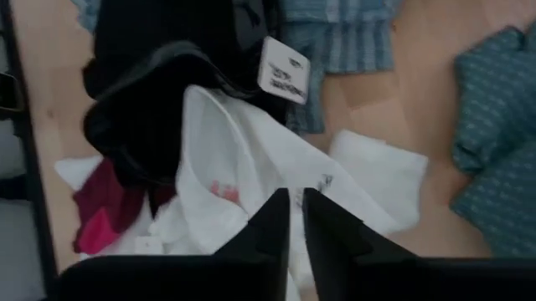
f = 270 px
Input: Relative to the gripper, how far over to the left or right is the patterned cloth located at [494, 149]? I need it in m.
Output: Approximately 0.156 metres right.
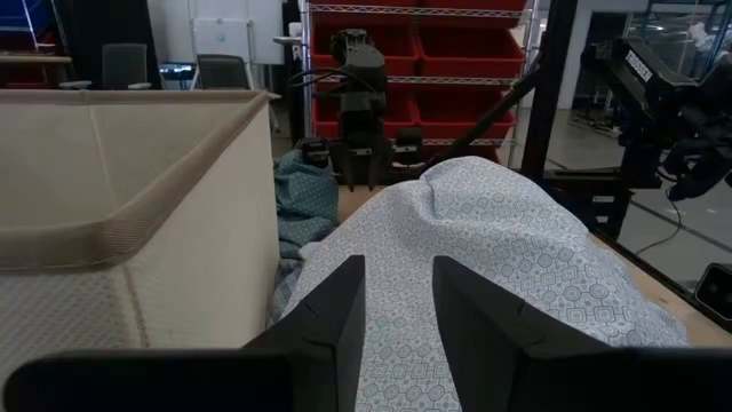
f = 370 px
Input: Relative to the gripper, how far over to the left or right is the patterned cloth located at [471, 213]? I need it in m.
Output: Approximately 0.058 metres right.
